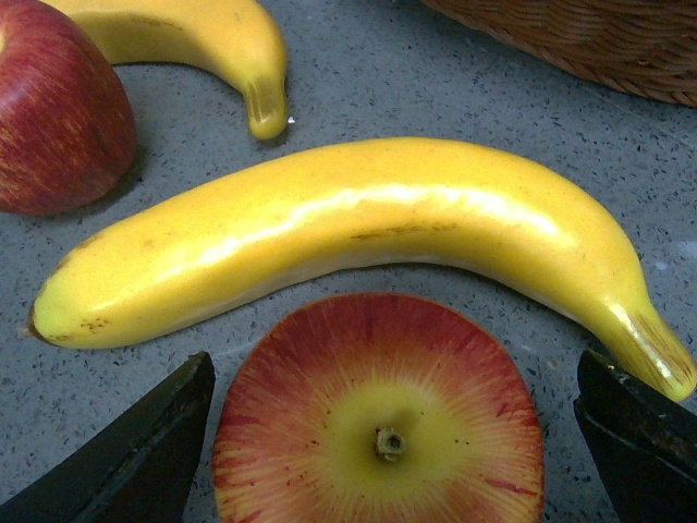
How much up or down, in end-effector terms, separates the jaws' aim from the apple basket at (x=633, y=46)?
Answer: Up by 60 mm.
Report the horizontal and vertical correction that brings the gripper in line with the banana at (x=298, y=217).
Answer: Left by 23 mm / up by 18 mm.
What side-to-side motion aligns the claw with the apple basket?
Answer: Right by 104 mm.
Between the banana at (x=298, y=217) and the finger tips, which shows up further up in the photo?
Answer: The banana at (x=298, y=217).
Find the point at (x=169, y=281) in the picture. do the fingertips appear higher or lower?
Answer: Lower.
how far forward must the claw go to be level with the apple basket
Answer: Approximately 114 mm.
